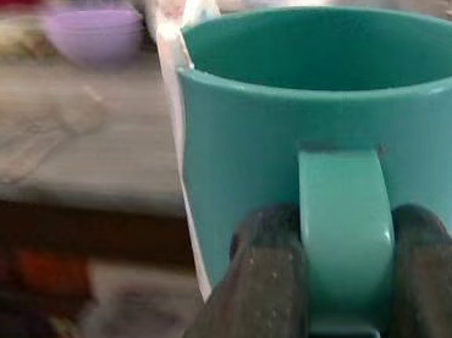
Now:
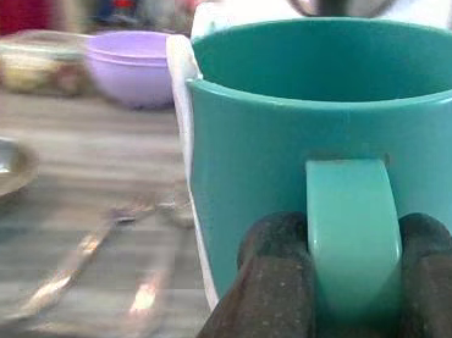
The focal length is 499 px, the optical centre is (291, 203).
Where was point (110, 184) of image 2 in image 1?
[38, 111]
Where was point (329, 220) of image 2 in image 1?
moved
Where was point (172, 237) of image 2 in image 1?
[65, 137]
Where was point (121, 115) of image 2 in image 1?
[76, 74]
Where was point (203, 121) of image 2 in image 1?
on the gripper
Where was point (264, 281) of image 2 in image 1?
on the gripper
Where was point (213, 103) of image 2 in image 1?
on the gripper
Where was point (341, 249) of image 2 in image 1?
moved
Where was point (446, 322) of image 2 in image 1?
on the gripper
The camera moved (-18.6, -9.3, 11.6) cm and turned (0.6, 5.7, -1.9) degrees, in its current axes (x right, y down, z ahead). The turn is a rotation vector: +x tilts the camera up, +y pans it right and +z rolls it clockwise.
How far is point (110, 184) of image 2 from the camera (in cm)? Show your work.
Match in image 1: (38, 111)
Lens distortion: small
With the camera's turn undone = (38, 111) rotated by (-0.6, -5.7, 1.9) degrees = (-24, 102)
Shift in x = -24 − 110 = -134 px
Pixels from centre = -24 − 291 = -315 px
Depth = (focal length × move right − pixels from centre × move ahead) / shift = (499 × (-18.6) − (-315) × 11.6) / (-134) = (-9281.4 − (-3654)) / (-134) = -5627.4 / (-134) = 42.0 cm
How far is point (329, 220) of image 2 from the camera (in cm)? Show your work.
Match in image 1: it moved, so can't triangulate
Depth by eye ≈ 7.9 cm
